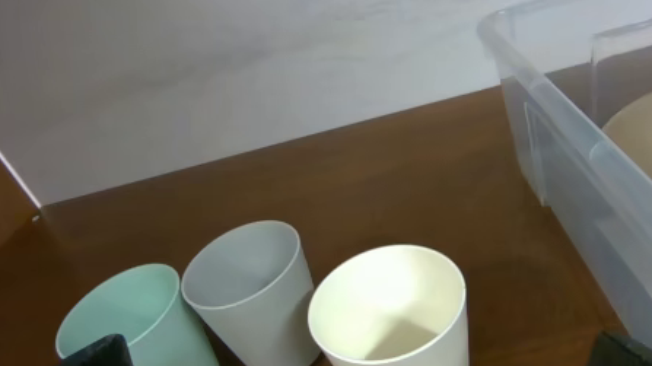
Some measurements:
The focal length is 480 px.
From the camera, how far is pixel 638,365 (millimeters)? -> Looks like 74 millimeters.
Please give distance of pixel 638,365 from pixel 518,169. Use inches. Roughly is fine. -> They're about 15 inches apart.
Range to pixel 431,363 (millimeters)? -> Somewhere near 204 millimeters.
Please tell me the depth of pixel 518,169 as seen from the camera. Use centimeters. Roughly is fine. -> Approximately 42 centimeters.
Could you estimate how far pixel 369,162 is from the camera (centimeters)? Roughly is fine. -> It's about 53 centimeters away.
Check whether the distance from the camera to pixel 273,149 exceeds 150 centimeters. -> No
